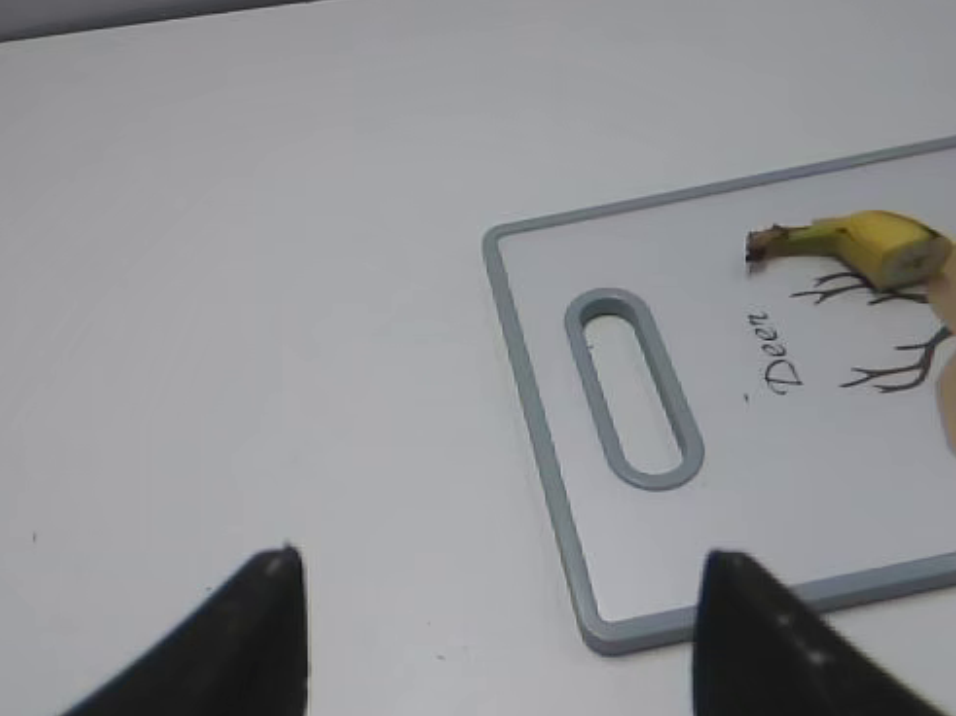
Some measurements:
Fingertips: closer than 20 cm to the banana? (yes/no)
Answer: No.
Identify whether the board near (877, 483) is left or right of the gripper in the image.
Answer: Right.
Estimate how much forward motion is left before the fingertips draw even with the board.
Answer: Roughly 23.7 cm.
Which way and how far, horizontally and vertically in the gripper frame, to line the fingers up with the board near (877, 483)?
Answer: Right 15.1 cm / down 10.2 cm.
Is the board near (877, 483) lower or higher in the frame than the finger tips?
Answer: Higher.
